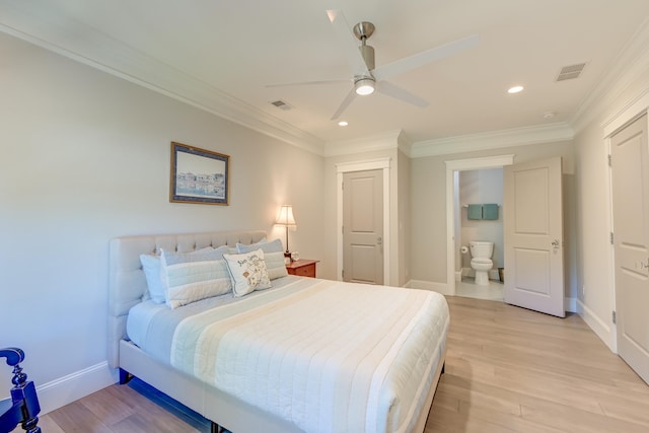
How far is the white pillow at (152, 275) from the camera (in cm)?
218.0
